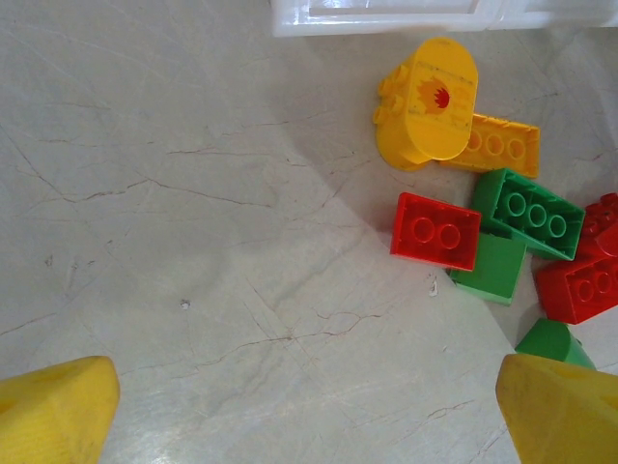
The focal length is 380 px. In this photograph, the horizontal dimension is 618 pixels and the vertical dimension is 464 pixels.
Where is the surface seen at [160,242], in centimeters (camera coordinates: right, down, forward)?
(-6.7, 0.4, 17.7)

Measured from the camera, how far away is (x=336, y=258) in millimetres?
202

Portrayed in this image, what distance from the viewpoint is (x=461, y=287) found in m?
0.215

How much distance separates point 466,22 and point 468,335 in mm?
173

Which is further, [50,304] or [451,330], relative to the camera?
[451,330]

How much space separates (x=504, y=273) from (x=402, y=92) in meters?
0.108

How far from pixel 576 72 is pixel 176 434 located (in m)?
0.332

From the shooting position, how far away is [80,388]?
0.259 ft

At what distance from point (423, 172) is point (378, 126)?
3.9 cm

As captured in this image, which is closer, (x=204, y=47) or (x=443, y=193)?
(x=204, y=47)

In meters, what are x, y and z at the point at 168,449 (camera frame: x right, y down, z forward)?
(-0.062, 0.100, 0.174)

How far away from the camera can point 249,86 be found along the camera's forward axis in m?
0.192

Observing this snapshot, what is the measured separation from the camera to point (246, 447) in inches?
7.25

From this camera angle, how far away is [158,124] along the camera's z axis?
0.179m

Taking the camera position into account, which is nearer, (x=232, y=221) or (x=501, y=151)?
(x=232, y=221)

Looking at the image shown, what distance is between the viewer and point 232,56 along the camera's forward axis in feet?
0.625

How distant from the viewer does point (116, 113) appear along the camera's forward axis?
17.4 centimetres
